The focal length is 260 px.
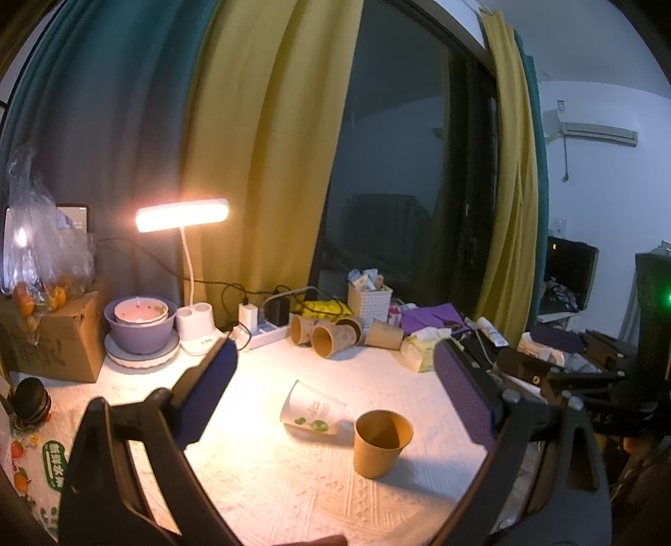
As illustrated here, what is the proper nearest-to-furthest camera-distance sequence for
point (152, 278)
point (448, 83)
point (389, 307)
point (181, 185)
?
point (181, 185)
point (152, 278)
point (389, 307)
point (448, 83)

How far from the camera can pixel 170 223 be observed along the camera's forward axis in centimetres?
33.0

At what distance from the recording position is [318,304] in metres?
0.658

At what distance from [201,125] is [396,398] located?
0.621 metres

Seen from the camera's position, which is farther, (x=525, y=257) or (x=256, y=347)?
(x=525, y=257)

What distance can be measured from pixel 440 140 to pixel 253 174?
3.623ft

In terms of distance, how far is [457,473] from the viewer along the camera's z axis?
23.9cm

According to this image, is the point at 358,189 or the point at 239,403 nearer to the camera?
the point at 239,403

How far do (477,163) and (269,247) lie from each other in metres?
1.049

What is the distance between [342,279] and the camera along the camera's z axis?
988mm

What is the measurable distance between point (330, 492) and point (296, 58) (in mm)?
775

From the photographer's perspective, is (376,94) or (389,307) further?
(376,94)

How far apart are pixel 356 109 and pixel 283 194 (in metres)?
0.693

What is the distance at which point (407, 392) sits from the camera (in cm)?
43.2

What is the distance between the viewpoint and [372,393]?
428 mm

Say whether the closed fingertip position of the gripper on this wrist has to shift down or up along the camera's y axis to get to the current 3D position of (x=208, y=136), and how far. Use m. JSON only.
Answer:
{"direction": "up", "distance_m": 0.298}

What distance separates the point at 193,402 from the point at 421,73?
1.575 m

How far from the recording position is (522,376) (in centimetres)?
12.7

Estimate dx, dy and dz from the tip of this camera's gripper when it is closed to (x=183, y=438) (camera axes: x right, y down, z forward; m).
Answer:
(-0.048, 0.019, -0.072)

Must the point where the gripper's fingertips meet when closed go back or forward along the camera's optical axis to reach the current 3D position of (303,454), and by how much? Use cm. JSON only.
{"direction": "forward", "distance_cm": 14.7}

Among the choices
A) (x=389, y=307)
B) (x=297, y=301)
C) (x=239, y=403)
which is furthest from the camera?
(x=389, y=307)

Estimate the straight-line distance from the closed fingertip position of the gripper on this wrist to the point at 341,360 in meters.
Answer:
0.433

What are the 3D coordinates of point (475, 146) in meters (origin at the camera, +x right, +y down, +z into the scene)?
(0.681, -0.600, 0.993)

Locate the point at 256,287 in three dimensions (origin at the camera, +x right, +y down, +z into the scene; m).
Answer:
(-0.183, 0.036, 0.589)

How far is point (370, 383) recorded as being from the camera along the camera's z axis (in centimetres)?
45.6

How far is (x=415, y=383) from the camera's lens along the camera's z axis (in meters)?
0.460

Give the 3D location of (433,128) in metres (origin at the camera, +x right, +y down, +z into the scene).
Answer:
(0.526, -0.753, 1.126)
